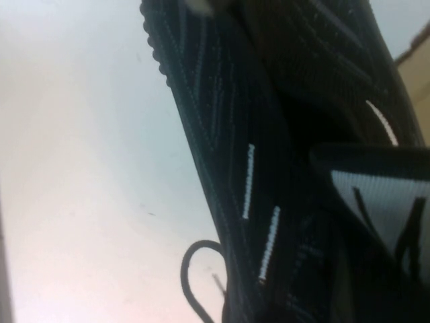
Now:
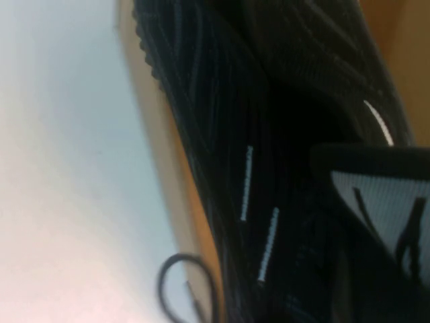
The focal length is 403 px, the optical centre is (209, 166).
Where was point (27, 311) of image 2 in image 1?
out of view
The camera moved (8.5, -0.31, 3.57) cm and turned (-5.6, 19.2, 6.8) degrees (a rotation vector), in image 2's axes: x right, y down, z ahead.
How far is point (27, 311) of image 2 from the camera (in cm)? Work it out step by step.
Same point in image 1: out of view, so can't triangulate
Depth ≈ 30.6 cm
